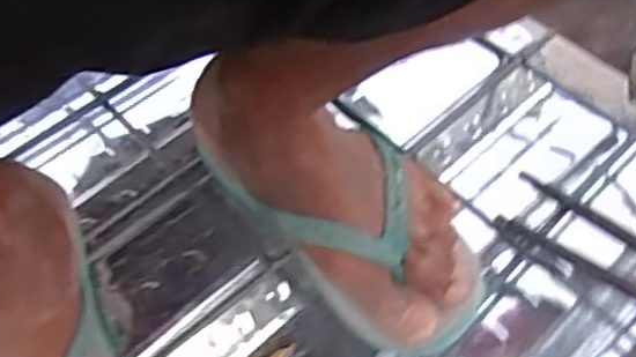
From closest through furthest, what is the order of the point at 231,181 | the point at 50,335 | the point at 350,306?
the point at 50,335 < the point at 350,306 < the point at 231,181

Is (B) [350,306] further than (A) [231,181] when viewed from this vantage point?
No

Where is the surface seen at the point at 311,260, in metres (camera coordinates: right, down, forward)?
(-0.004, 0.056, 0.539)

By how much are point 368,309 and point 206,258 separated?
0.13 metres

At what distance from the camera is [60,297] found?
0.48m

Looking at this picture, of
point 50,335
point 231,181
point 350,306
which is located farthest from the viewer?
point 231,181

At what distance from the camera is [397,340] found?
51.4 centimetres

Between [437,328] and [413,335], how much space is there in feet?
0.05

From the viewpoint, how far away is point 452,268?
0.54 metres

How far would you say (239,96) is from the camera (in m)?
0.51

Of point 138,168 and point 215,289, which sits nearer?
point 215,289

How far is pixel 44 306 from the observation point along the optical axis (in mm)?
475

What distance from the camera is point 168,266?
0.58 m

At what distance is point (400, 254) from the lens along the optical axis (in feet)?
1.71

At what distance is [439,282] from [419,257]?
0.070 ft

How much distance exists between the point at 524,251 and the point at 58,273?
1.015 feet

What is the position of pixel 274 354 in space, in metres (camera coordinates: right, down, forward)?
(-0.030, 0.125, 0.573)

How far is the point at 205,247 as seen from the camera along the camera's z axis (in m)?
0.58

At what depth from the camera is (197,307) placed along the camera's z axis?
21.56 inches

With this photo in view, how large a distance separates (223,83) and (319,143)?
0.07m

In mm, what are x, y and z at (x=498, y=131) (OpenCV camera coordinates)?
(156, -41, 670)
